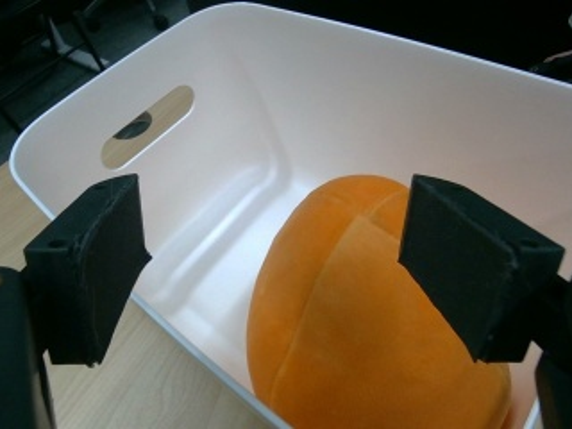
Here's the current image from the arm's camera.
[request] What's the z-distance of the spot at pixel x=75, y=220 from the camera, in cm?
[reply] 7.7 cm
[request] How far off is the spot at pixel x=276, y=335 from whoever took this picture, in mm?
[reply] 152 mm
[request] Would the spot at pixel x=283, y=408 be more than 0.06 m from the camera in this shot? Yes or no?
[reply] Yes
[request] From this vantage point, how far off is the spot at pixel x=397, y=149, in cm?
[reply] 25.6 cm
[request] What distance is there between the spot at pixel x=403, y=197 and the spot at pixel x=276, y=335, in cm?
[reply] 7.2 cm
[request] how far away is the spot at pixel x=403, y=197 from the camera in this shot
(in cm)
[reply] 15.3 cm
